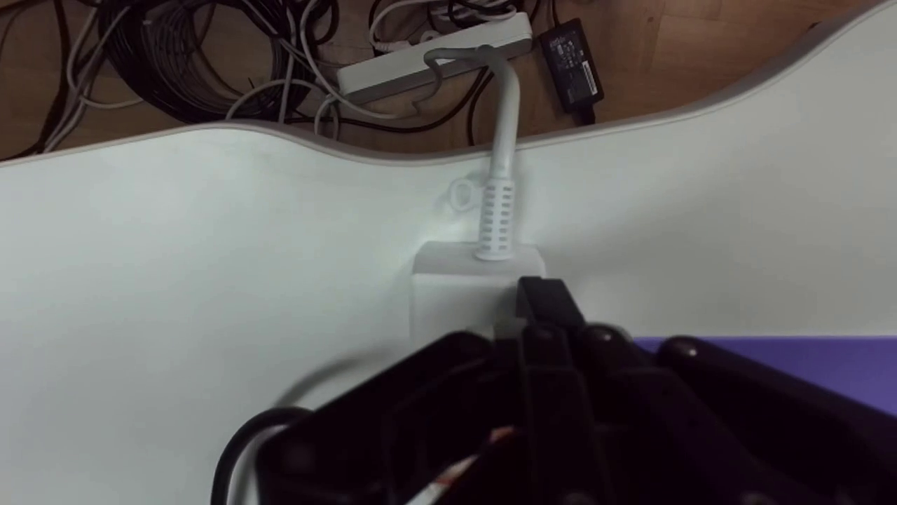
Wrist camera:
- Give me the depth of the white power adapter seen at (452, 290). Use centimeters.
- About 18.1 centimetres
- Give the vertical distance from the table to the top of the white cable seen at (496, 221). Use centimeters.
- About 2.3 centimetres
